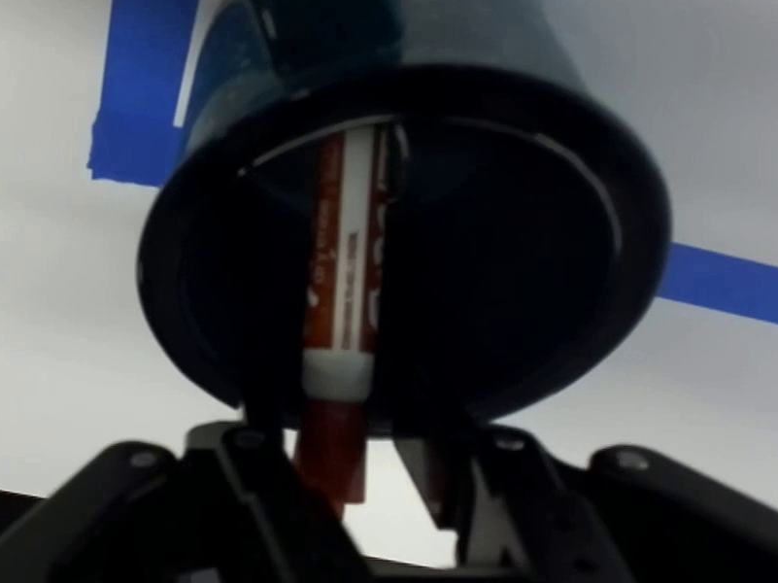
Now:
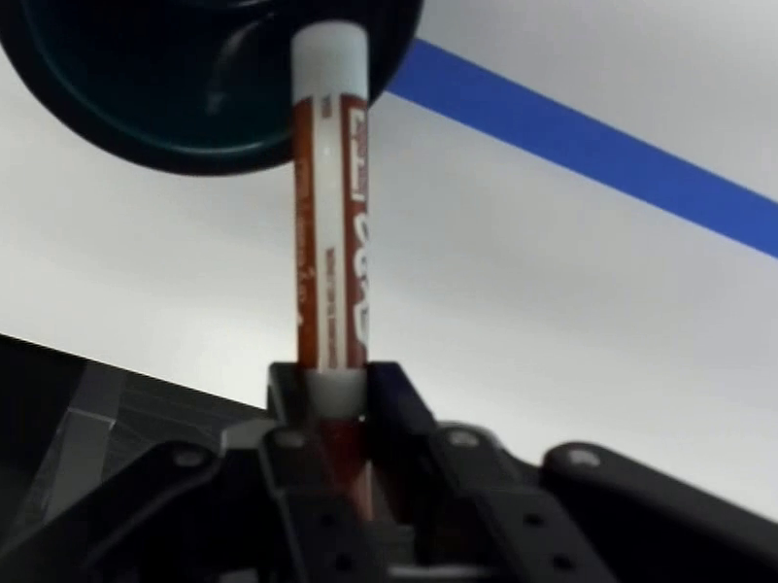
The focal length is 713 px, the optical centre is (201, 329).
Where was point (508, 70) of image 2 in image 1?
[694, 239]
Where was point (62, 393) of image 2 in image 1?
hidden
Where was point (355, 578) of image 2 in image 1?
on the gripper
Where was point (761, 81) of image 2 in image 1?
out of view
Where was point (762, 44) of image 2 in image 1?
out of view
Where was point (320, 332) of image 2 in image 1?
moved
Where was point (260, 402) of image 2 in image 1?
[418, 561]
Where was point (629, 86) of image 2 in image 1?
out of view
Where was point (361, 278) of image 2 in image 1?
moved
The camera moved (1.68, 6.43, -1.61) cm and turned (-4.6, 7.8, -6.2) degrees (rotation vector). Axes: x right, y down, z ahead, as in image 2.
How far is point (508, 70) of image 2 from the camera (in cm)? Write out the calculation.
Match in image 1: (694, 239)
Lens distortion: small
With the camera's turn undone = (694, 239) rotated by (4.6, -7.8, 6.2) degrees = (575, 235)
Parallax in y = 235 - 70 = 165 px
Pixels from centre = 235 - 329 = -94 px
Depth = (focal length * move down - pixels from centre * move ahead) / parallax = (713 * 6.43 - (-94) * (-1.61)) / 165 = (4584.59 - 151.34) / 165 = 4433.25 / 165 = 26.9 cm
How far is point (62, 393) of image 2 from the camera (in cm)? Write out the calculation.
Match in image 1: hidden, so can't triangulate
Depth by eye ~ 72.8 cm
